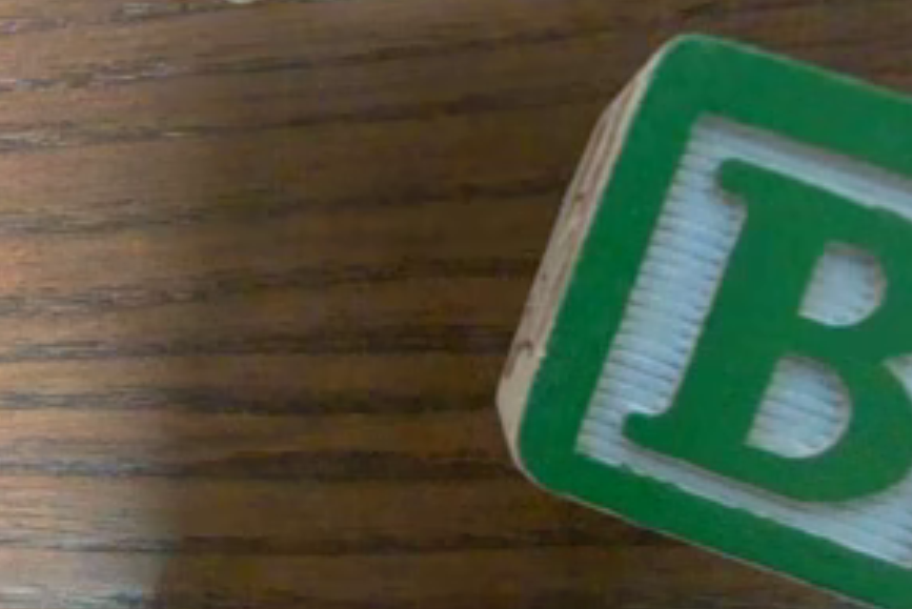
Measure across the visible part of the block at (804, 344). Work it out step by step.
Real span ≈ 3.0 cm
Endpoints: (732, 553), (891, 94)
Span in pixels = sqrt((891 - 732)^2 + (553 - 94)^2) = 486 px
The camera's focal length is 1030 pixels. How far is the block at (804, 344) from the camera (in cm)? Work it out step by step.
Distance from the camera = focal length * real span / span in pixels = 1030 * 3.0 / 486 = 6.4 cm
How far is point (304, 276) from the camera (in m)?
0.10
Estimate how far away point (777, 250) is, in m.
0.06
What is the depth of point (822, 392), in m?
0.06
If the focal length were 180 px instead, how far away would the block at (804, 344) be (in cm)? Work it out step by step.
Distance from the camera = focal length * real span / span in pixels = 180 * 3.0 / 486 = 1.1 cm
